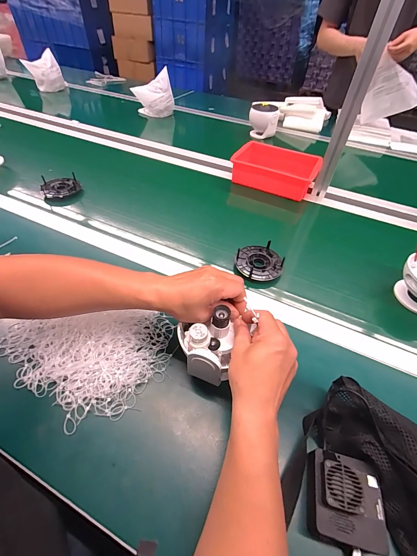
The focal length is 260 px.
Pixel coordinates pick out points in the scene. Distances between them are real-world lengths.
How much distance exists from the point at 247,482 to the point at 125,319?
28.6cm

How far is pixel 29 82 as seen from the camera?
1.48 m

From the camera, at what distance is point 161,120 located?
46.94 inches

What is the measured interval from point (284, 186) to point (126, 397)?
0.65 meters

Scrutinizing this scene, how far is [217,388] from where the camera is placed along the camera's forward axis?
0.39 meters

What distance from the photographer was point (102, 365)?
38.3cm

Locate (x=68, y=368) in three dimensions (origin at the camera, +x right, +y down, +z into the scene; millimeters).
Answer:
(-200, 129, 377)

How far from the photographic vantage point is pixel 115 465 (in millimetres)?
328

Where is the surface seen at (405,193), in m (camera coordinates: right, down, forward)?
(0.877, -0.377, 1.134)

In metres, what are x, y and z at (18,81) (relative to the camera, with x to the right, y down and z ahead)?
(-1.087, -1.127, 1.484)

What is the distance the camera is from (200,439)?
34.9 centimetres

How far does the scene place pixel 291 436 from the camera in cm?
35.3

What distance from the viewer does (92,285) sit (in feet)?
1.09

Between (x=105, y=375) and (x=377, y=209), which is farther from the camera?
(x=377, y=209)

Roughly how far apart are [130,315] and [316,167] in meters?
0.65

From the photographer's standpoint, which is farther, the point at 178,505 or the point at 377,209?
the point at 377,209

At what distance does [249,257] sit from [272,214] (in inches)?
11.96

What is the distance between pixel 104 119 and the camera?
1.40 metres

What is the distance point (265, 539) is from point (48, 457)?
0.27 m

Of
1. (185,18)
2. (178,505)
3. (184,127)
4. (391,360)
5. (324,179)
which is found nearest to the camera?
(178,505)

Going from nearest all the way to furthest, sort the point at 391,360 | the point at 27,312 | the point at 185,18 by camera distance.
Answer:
1. the point at 27,312
2. the point at 391,360
3. the point at 185,18

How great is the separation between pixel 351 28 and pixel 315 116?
0.40 metres

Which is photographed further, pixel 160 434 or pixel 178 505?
pixel 160 434
